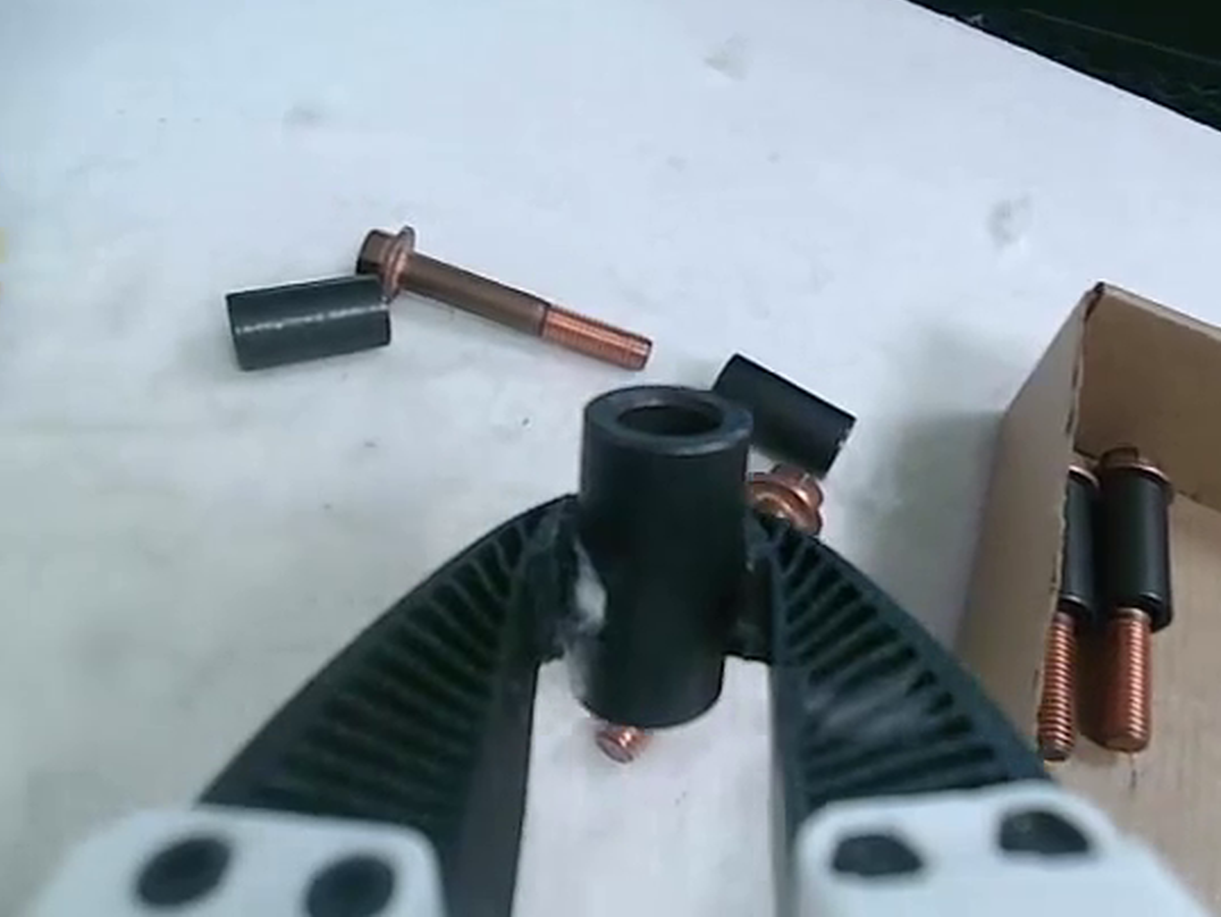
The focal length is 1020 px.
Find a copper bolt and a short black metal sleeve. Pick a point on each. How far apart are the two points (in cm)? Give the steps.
Copper bolt: pixel (386, 257), depth ≈ 24.9 cm
Short black metal sleeve: pixel (305, 321), depth ≈ 23.1 cm
Offset across the image ≈ 2.1 cm
Depth offset = 24.9 − 23.1 = 1.8 cm
Total distance = √(offset across the image² + depth offset²) = √(2.1² + 1.8²) = 2.8 cm
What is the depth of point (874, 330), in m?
0.286
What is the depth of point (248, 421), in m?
0.225
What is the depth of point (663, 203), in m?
0.301
